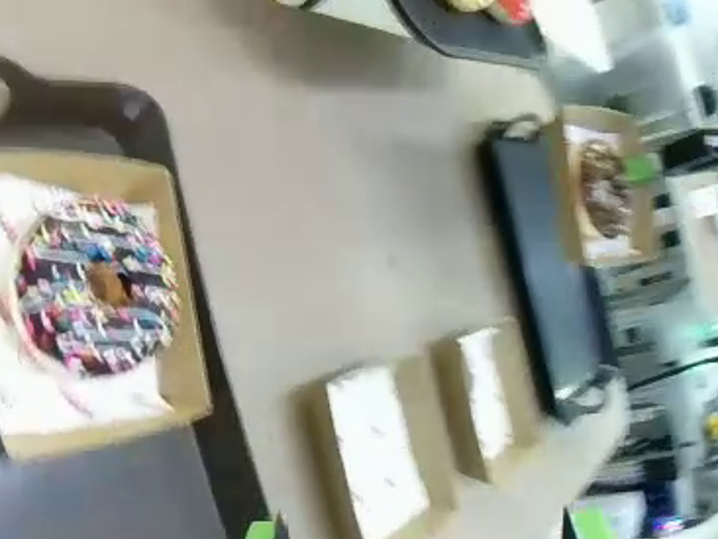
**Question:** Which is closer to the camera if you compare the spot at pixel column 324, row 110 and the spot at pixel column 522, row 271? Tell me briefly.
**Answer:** Should be the spot at pixel column 324, row 110.

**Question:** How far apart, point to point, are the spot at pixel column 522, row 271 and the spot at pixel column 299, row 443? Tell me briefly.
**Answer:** Roughly 416 mm.

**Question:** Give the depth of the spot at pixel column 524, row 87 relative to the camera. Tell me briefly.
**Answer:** Somewhere near 1034 mm.

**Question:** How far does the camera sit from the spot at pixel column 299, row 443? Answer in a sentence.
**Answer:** It's about 488 mm away.

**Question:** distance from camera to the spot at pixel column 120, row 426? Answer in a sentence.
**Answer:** It's about 343 mm away.

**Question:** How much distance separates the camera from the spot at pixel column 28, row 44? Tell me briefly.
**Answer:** 385 mm, roughly.

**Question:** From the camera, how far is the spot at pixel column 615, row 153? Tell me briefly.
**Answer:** 640 mm.

